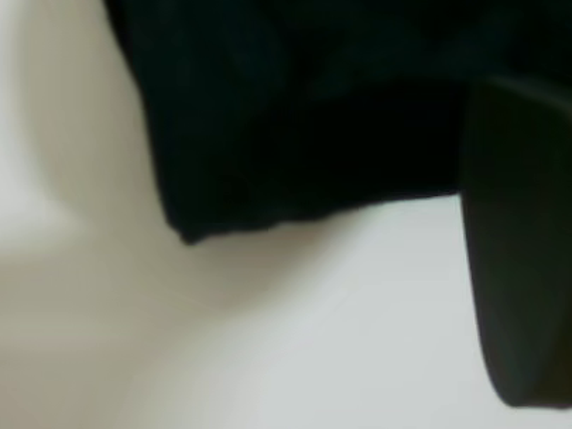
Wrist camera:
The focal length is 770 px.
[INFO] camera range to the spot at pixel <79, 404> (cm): 15.4
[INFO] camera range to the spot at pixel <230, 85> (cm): 12.8
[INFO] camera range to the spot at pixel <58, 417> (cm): 15.6
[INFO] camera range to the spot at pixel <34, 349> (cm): 15.2
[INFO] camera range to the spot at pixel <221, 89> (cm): 12.8
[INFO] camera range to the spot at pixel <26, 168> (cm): 14.2
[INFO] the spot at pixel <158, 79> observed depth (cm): 12.8
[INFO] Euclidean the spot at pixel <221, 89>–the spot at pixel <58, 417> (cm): 7.7
